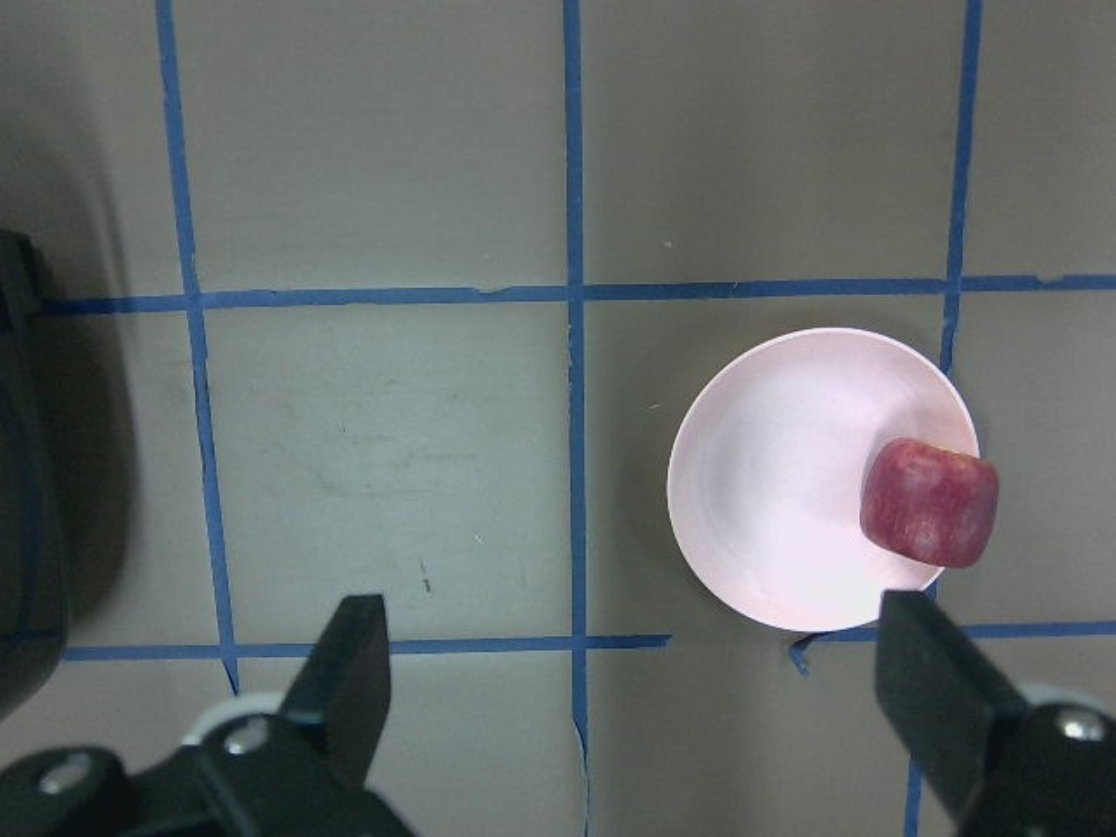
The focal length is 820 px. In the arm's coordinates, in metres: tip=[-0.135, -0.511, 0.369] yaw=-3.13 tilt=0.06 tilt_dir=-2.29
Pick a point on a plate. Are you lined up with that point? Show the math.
Plate: pixel (776, 480)
Going straight down, the gripper lands at: (582, 381)
Gap right in the image: about 0.126 m
Gap up in the image: about -0.068 m
Image right, in the arm's axes = (cos(yaw), sin(yaw)) = (cos(-3.13), sin(-3.13)) = (-1.000, -0.012)
Image up, in the arm's axes = (-sin(yaw), cos(yaw)) = (0.012, -1.000)
Move = gap right * image right + gap up * image up = 0.126 * (-1.000, -0.012) + (-0.068) * (0.012, -1.000) = (-0.127, 0.066) m
Target = tip + move = (-0.135, -0.511) + (-0.127, 0.066) = (-0.262, -0.445) m
Length of the move = sqrt((-0.127)^2 + 0.066^2) = 0.143 m
Lined up (within 0.02 m)? 0.143 >= 0.02, so no
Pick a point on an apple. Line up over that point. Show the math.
Apple: pixel (928, 503)
Going straight down, the gripper lands at: (582, 381)
Gap right in the image: about 0.196 m
Gap up in the image: about -0.066 m
Image right, in the arm's axes = (cos(yaw), sin(yaw)) = (cos(-3.13), sin(-3.13)) = (-1.000, -0.012)
Image up, in the arm's axes = (-sin(yaw), cos(yaw)) = (0.012, -1.000)
Move = gap right * image right + gap up * image up = 0.196 * (-1.000, -0.012) + (-0.066) * (0.012, -1.000) = (-0.197, 0.064) m
Target = tip + move = (-0.135, -0.511) + (-0.197, 0.064) = (-0.332, -0.447) m
Length of the move = sqrt((-0.197)^2 + 0.064^2) = 0.207 m
Lined up before the move (within 0.02 m)? 0.207 >= 0.02, so no
